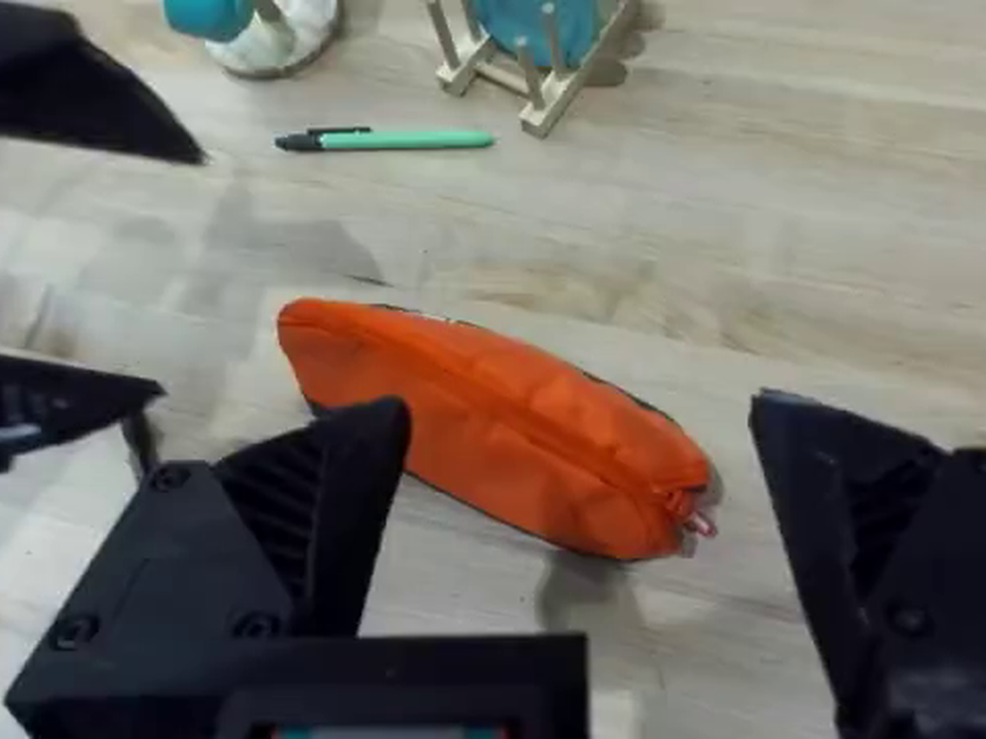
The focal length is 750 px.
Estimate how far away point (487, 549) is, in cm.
40.4
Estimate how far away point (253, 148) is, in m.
0.508
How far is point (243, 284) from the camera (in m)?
0.474
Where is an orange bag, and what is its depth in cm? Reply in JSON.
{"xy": [541, 444], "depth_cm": 33.7}
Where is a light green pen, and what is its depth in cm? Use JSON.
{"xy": [323, 140], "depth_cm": 49.3}
